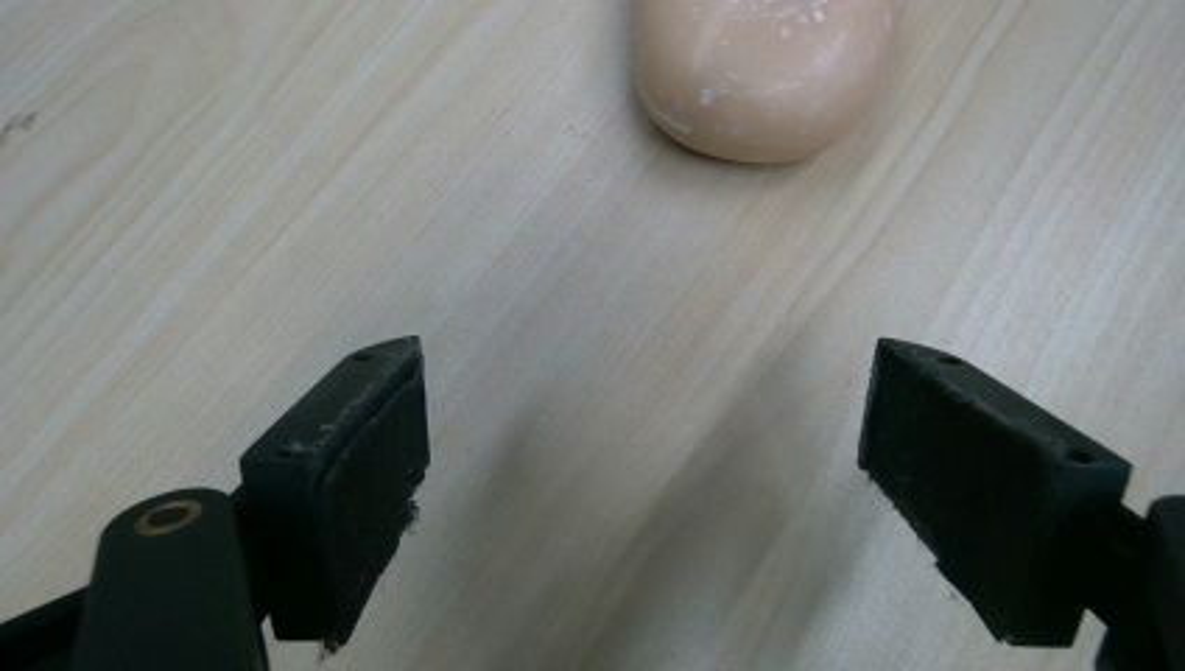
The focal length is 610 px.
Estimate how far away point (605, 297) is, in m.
0.135
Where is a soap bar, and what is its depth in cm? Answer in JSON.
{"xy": [761, 71], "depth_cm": 11.8}
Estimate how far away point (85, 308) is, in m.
0.139
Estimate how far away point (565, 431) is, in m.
0.128
